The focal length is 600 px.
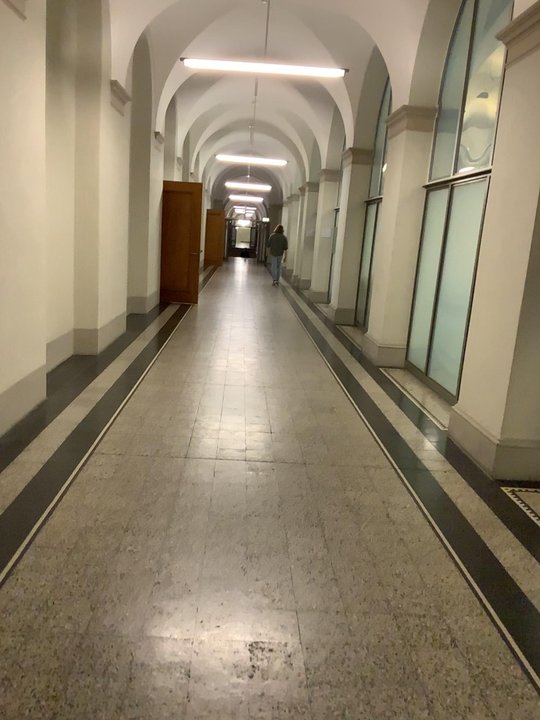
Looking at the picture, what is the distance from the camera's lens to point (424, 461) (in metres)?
4.23

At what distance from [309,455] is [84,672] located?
7.72ft

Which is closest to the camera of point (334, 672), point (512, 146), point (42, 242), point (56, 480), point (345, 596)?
point (334, 672)

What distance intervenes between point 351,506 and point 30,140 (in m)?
3.18

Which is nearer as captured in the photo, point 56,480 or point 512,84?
point 56,480

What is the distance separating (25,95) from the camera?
12.8ft

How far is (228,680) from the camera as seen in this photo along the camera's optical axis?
203cm

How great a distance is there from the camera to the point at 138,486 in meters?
3.48

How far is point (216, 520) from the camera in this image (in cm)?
316

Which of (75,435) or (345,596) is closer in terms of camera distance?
(345,596)

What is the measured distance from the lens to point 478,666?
2193 millimetres

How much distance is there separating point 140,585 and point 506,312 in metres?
2.97

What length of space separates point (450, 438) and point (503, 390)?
3.28 ft

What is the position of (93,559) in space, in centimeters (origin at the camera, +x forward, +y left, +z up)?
(269, 80, -91)

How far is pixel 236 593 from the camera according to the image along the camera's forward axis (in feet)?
8.30

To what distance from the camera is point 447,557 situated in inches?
116

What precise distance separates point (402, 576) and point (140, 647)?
1.22 metres

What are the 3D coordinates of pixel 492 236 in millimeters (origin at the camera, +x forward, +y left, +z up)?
(4344, -1601, 881)

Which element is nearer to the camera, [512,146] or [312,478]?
[312,478]

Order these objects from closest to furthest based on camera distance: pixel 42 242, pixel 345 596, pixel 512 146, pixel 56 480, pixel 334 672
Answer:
pixel 334 672, pixel 345 596, pixel 56 480, pixel 512 146, pixel 42 242

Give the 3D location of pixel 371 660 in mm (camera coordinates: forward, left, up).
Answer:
(2178, -364, -1101)

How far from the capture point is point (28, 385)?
15.1 ft

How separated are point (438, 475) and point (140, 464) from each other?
196 cm
